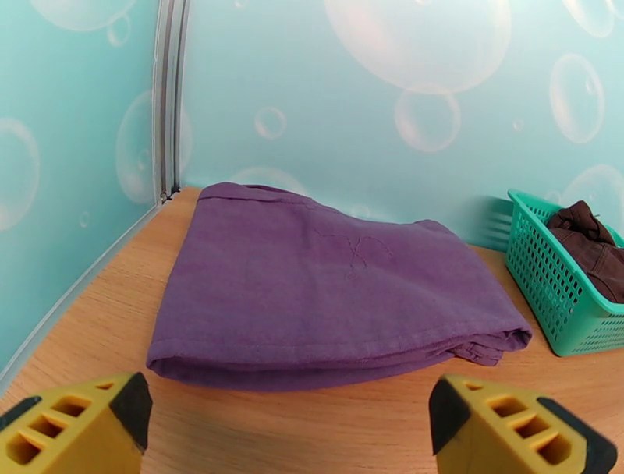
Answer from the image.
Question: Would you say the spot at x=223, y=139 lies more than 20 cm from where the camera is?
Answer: yes

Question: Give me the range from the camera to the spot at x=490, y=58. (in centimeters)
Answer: 34.8 cm

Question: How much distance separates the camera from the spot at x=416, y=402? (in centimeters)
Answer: 21.9 cm

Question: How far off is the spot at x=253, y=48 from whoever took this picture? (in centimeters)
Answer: 41.0 cm

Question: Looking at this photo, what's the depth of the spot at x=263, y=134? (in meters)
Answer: 0.473 m

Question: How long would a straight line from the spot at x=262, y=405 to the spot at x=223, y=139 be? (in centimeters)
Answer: 39.7 cm

